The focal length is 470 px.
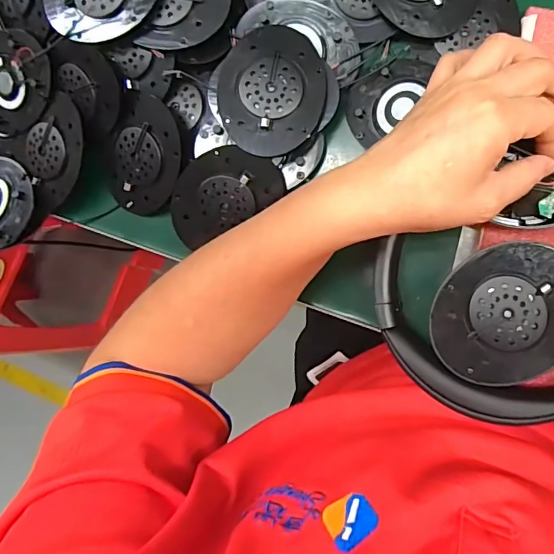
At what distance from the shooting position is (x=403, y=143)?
0.22 metres

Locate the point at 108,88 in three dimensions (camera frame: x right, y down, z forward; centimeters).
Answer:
(-11.4, -13.3, 33.3)

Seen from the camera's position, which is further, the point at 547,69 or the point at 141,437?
the point at 141,437

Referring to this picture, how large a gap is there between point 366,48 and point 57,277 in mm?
1126

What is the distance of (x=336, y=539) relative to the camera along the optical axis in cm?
24.3

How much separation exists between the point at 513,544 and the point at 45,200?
0.38 meters

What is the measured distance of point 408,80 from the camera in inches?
11.32

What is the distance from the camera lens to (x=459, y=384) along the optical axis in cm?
27.5

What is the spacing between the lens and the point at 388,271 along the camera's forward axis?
0.29m

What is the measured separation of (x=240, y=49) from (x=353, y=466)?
0.886ft

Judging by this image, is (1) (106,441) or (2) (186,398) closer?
(1) (106,441)

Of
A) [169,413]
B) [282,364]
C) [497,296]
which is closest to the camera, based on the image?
[497,296]

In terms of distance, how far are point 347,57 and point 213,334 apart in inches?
7.90

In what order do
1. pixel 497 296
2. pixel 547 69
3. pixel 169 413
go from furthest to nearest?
pixel 169 413, pixel 497 296, pixel 547 69

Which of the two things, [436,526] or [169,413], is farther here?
[169,413]

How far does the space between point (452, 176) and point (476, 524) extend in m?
0.19

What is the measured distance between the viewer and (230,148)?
1.017ft

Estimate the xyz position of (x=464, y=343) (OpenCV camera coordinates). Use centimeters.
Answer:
(10.9, 3.7, 26.5)

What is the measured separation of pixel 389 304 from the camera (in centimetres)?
28.9

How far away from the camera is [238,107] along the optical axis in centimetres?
30.2

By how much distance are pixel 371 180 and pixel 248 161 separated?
0.347ft

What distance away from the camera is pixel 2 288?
837 millimetres

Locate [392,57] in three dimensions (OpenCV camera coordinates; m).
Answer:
(0.079, -0.150, 0.295)
